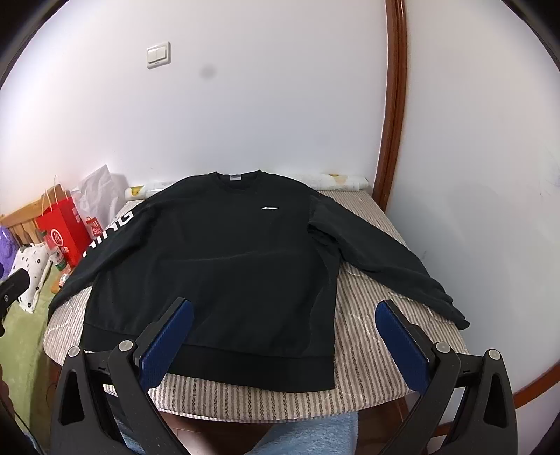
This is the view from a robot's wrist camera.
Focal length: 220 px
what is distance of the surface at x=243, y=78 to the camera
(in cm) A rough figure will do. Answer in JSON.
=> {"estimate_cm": 53}
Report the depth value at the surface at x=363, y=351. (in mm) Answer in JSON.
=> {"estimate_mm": 285}
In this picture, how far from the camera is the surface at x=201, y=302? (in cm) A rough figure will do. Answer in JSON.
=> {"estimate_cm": 34}
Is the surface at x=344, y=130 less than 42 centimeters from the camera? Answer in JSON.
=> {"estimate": false}
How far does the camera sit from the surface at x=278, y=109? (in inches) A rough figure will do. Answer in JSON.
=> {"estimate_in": 24}
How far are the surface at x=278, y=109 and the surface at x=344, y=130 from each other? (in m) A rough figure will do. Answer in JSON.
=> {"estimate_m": 0.24}
